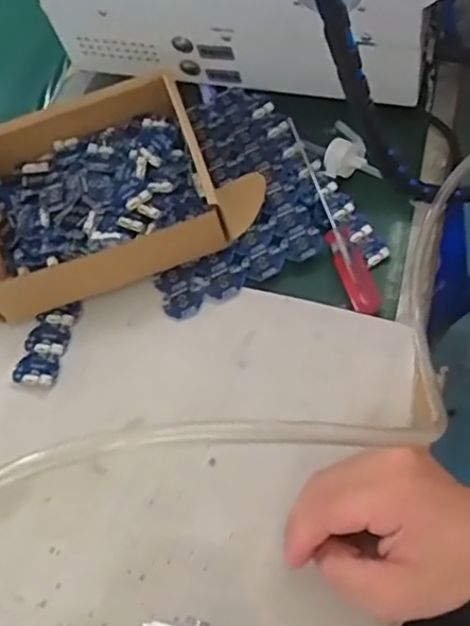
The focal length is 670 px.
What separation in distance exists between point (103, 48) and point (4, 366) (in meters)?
0.262

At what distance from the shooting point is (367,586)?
1.149ft

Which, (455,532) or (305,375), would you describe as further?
(305,375)

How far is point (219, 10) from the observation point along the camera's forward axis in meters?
0.477

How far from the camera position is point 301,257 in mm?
475

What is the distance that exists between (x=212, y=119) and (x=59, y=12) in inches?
5.61

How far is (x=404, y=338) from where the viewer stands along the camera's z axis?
439 millimetres

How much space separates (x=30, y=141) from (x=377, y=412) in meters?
0.326

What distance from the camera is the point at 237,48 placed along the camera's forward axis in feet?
1.661

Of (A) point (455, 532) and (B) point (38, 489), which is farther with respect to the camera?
(B) point (38, 489)

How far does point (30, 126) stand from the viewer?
0.517 metres

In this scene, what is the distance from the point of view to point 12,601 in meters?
0.432

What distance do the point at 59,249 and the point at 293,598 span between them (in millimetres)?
268

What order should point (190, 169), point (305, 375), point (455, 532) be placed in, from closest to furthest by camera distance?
point (455, 532)
point (305, 375)
point (190, 169)

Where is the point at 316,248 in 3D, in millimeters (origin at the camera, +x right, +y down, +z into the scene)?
(59, -47, 474)

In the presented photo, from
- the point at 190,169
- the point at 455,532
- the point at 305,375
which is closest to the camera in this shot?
the point at 455,532

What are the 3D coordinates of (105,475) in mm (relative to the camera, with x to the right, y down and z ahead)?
(-75, 95, 444)

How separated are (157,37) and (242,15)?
3.17 inches

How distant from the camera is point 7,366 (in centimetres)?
49.2

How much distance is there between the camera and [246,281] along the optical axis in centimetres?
48.0

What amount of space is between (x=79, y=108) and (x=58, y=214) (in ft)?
0.288

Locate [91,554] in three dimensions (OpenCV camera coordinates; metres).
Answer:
(-0.078, 0.135, 0.429)

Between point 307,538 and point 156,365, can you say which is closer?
point 307,538
